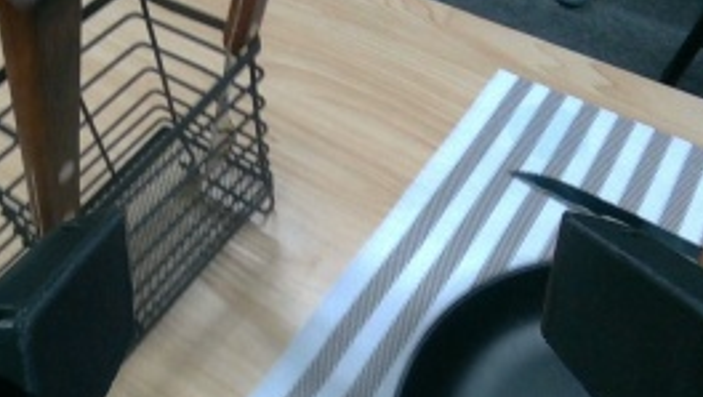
[request] So how far away from us is point (x=358, y=169) in this picture?
[reply] approx. 36.2 cm
[request] Could you estimate how far point (x=592, y=22) is from the camera?
[reply] approx. 144.9 cm
[request] For this image, determine the depth of point (x=659, y=126).
[reply] approx. 39.8 cm
[request] Which is nearer to us in this shot, point (x=243, y=350) or point (x=579, y=241)?
[reply] point (x=579, y=241)
[request] I'm trying to figure out if point (x=488, y=251) or point (x=230, y=374) is closer to the camera. Which?
[reply] point (x=230, y=374)
